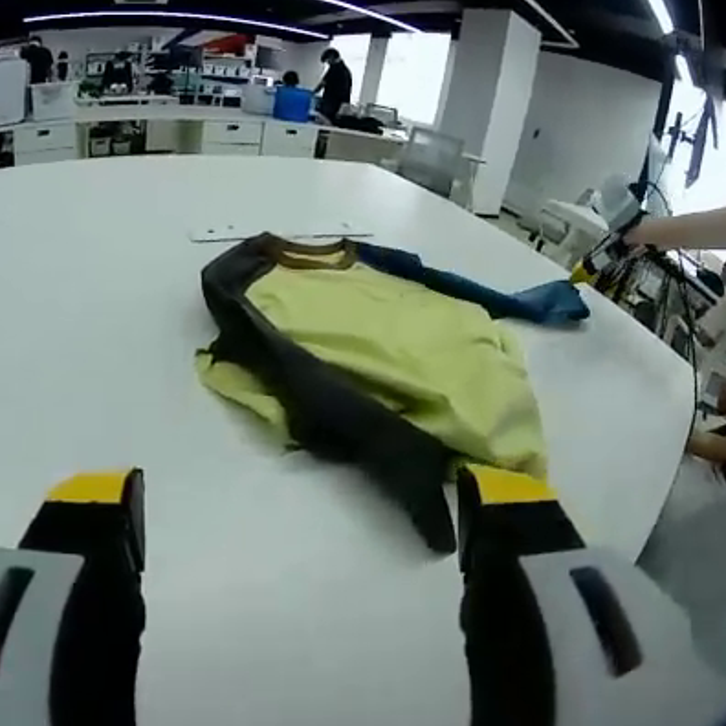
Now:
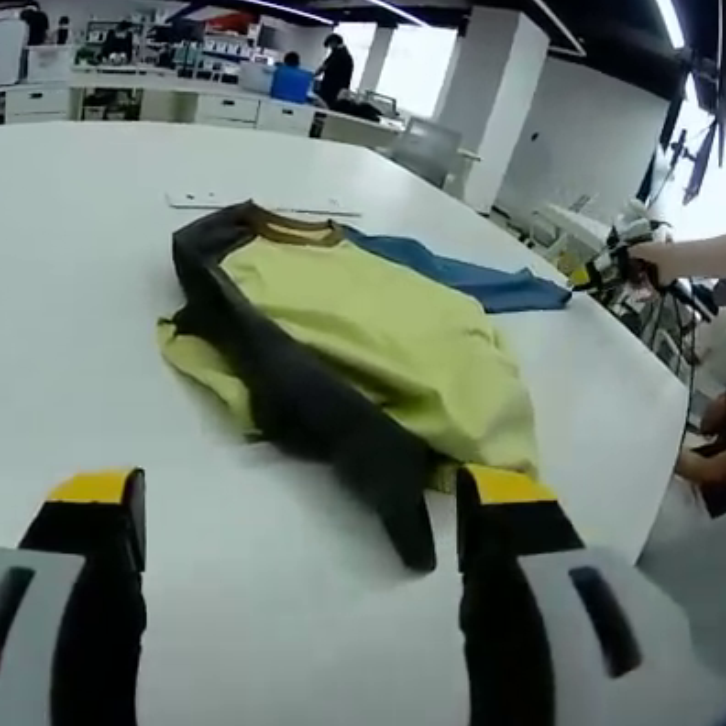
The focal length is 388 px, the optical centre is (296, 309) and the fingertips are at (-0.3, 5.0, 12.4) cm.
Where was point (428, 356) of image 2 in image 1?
[439, 365]
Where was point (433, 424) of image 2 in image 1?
[446, 425]
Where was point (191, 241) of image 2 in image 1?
[217, 275]
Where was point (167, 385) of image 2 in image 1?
[206, 409]
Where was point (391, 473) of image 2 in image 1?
[413, 472]
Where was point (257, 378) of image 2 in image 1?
[289, 397]
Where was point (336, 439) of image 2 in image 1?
[363, 443]
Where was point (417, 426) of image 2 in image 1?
[432, 428]
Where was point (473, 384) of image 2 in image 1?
[481, 387]
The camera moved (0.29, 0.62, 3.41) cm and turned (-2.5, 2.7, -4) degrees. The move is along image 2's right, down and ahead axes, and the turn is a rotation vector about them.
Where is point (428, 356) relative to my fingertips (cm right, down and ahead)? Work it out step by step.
In image 1: (439, 365)
Lens distortion: too large to triangulate
Estimated depth ≈ 29.4 cm
Right of the camera ≈ 10.4 cm
Down from the camera ≈ 3.8 cm
Offset = (right, down, depth) - fingertips = (10.4, 3.8, 29.4) - (-0.3, 5.0, 12.4) = (10.7, -1.2, 17.0) cm
Would the fingertips close on that exact spot? no
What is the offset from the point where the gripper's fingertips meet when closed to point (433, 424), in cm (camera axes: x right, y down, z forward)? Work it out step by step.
In image 1: (446, 425)
Lens distortion: too large to triangulate
Estimated depth ≈ 20.3 cm
Right of the camera ≈ 7.7 cm
Down from the camera ≈ 6.5 cm
Offset = (right, down, depth) - fingertips = (7.7, 6.5, 20.3) - (-0.3, 5.0, 12.4) = (8.0, 1.5, 7.9) cm
Would the fingertips close on that exact spot? no
